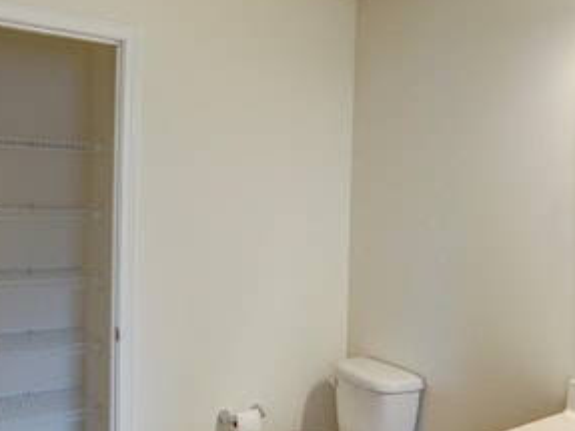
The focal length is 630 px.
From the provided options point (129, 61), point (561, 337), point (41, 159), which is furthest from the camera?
point (41, 159)

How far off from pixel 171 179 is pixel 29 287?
1.43m

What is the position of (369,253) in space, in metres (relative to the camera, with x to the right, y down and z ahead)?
(0.39, 0.17, 2.85)

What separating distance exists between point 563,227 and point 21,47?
9.47 ft

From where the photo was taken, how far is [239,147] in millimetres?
2695

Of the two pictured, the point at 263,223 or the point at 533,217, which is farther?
the point at 263,223

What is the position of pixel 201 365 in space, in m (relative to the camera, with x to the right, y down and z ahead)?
(-0.34, 0.62, 2.66)

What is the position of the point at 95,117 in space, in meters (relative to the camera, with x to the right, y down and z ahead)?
(-0.99, -0.52, 3.49)

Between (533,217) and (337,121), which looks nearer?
(533,217)

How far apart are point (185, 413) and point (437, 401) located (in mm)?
1026

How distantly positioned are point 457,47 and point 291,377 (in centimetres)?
161

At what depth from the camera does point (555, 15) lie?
1952mm

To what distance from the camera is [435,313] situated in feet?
8.05

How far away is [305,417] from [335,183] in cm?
110

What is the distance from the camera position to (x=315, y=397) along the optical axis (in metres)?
2.95

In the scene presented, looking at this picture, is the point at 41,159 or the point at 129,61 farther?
the point at 41,159

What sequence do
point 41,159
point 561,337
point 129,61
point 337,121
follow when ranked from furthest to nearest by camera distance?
point 41,159 > point 337,121 > point 129,61 > point 561,337

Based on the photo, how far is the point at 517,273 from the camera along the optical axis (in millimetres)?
2095

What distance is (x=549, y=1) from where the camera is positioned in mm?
1971

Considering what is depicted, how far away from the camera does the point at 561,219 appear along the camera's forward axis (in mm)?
1939

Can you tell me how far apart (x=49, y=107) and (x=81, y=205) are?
55 centimetres

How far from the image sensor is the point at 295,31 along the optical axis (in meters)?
2.81

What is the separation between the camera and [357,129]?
115 inches
